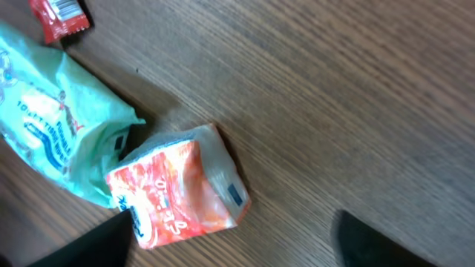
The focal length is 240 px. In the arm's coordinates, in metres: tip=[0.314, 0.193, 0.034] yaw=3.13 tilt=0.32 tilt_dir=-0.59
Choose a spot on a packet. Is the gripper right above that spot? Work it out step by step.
Packet: at (67, 119)
Where the gripper would land: (257, 174)
Error right in the picture ≈ -0.101 m
Error up in the picture ≈ 0.032 m
Picture right, in the arm's axes = (cos(yaw), sin(yaw)) = (cos(3.13), sin(3.13)) = (-1.000, 0.012)
Picture up, in the arm's axes = (-sin(yaw), cos(yaw)) = (-0.012, -1.000)
Move = error right * picture right + error up * picture up = -0.101 * (-1.000, 0.012) + 0.032 * (-0.012, -1.000) = (0.101, -0.033) m
New position = tip + move = (0.314, 0.193) + (0.101, -0.033) = (0.415, 0.160) m
Length of the move = sqrt(0.101^2 + (-0.033)^2) = 0.106 m
Lined up (within 0.02 m)? 0.106 >= 0.02, so no
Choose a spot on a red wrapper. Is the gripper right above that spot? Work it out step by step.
Red wrapper: at (60, 15)
Where the gripper would land: (257, 174)
Error right in the picture ≈ -0.119 m
Error up in the picture ≈ 0.090 m
Picture right, in the arm's axes = (cos(yaw), sin(yaw)) = (cos(3.13), sin(3.13)) = (-1.000, 0.012)
Picture up, in the arm's axes = (-sin(yaw), cos(yaw)) = (-0.012, -1.000)
Move = error right * picture right + error up * picture up = -0.119 * (-1.000, 0.012) + 0.090 * (-0.012, -1.000) = (0.118, -0.091) m
New position = tip + move = (0.314, 0.193) + (0.118, -0.091) = (0.432, 0.102) m
Length of the move = sqrt(0.118^2 + (-0.091)^2) = 0.149 m
Lined up (within 0.02 m)? 0.149 >= 0.02, so no
